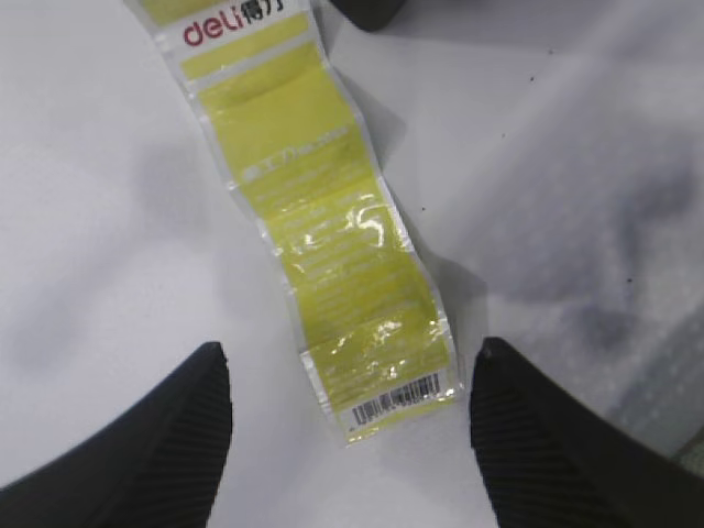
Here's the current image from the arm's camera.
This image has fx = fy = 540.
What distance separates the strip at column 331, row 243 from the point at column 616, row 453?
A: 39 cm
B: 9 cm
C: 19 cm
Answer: B
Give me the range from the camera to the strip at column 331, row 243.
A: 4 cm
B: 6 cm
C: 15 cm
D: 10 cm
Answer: C
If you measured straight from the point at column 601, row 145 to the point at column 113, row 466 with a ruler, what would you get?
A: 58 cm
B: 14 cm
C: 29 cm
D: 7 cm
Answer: B
